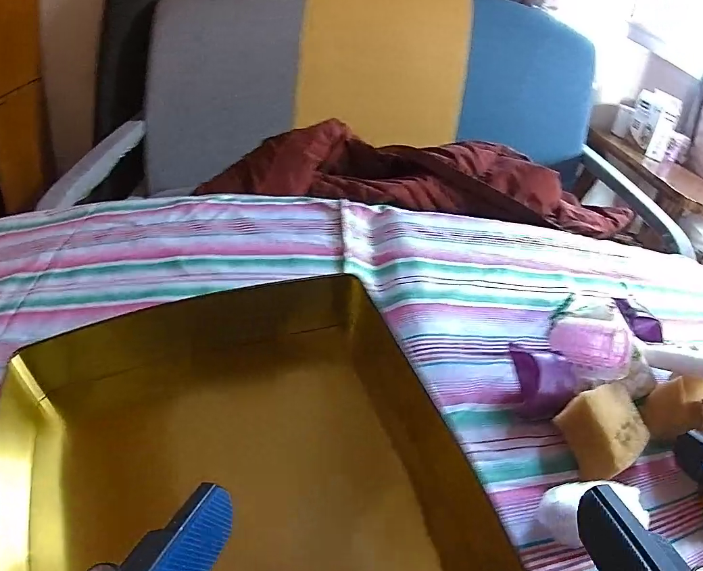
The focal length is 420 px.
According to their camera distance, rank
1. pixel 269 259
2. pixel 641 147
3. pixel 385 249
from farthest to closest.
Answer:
pixel 641 147, pixel 385 249, pixel 269 259

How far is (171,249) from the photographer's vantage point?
0.414m

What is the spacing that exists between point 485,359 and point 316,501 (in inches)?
6.93

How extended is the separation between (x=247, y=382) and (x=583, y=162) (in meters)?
1.068

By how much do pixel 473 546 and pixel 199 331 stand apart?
23.1cm

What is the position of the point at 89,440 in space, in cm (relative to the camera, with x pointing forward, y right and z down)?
(23.5, -18.8, 9.6)

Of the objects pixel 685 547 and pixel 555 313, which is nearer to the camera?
pixel 685 547

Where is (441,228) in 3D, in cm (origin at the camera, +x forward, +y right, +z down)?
(47.9, 10.3, -6.8)

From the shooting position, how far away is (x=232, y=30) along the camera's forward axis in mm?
814

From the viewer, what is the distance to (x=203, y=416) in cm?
25.9

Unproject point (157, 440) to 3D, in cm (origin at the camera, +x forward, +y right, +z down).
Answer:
(24.1, -13.2, 9.6)

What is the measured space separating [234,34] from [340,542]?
0.999 meters

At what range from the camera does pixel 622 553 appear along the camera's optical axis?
6.5 centimetres

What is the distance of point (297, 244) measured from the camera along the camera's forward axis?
0.425 meters

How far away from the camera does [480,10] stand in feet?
2.697

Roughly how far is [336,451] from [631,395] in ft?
0.807

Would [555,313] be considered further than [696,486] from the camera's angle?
Yes

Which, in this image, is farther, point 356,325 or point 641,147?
point 641,147

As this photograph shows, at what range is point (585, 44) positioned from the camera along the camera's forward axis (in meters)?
0.860

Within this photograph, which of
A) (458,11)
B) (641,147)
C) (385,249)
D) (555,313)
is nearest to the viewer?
(555,313)

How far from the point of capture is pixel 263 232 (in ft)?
1.446

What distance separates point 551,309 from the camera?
0.385 metres

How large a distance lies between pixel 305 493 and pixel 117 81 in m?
1.106
